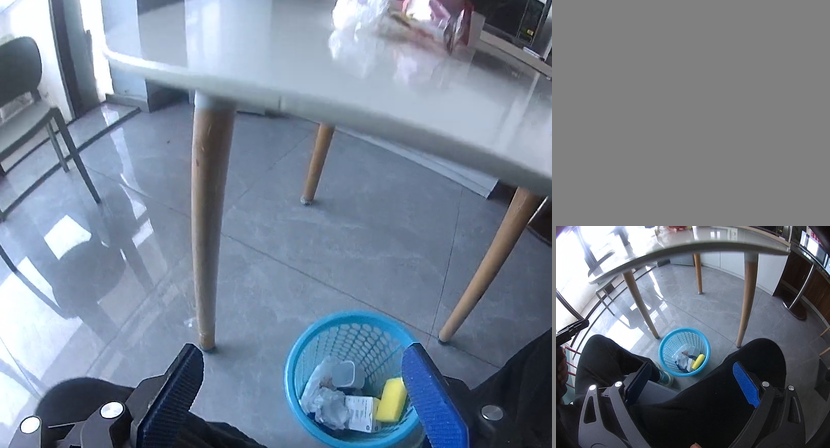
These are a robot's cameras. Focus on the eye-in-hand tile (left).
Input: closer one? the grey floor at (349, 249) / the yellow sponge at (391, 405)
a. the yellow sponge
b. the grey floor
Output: a. the yellow sponge
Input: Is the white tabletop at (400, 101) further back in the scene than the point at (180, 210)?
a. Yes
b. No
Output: b. No
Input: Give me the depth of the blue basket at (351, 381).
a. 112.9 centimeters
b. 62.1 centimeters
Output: b. 62.1 centimeters
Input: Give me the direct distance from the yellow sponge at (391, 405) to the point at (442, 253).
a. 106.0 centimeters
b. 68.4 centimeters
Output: b. 68.4 centimeters
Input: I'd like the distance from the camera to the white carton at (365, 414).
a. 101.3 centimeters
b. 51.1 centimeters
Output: b. 51.1 centimeters
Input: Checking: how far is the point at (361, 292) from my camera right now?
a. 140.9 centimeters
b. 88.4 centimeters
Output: b. 88.4 centimeters
